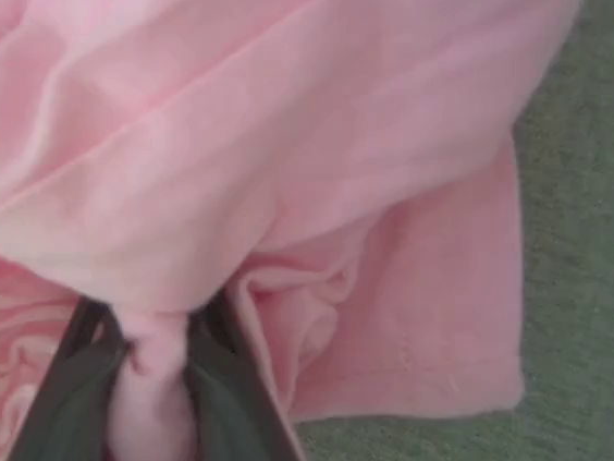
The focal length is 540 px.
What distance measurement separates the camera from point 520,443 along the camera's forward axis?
0.406 feet

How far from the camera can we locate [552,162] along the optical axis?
0.402 ft

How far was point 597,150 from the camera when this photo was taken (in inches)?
4.84

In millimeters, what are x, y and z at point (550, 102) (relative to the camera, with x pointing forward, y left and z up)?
(122, -49, 27)

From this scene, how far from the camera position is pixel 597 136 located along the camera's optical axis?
0.123m

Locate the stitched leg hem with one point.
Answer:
(405, 360)

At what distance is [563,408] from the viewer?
4.89 inches

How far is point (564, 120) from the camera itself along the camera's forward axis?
0.123m

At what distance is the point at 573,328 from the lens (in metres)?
0.124

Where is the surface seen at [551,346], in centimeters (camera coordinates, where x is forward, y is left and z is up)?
(12.3, -4.8, -2.3)

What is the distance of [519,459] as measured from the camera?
12.4cm
